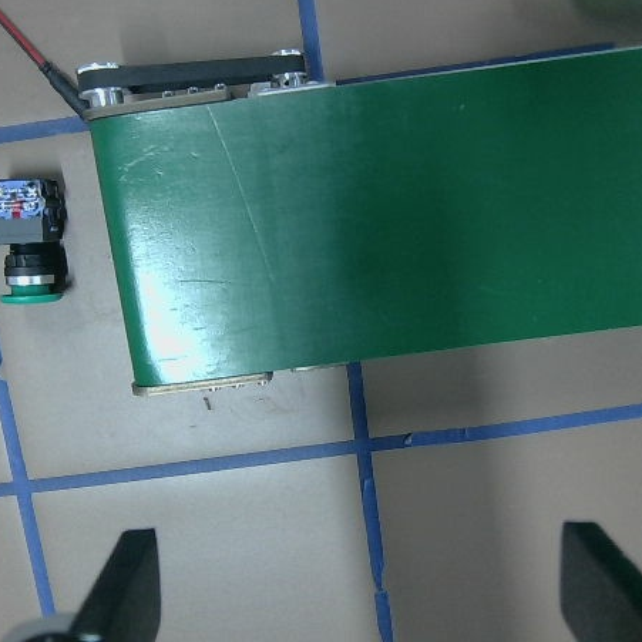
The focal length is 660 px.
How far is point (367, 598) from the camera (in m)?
0.48
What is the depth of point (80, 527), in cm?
46.8
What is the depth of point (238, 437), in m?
0.46
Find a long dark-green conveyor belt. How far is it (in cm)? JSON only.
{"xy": [441, 201], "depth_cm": 35.6}
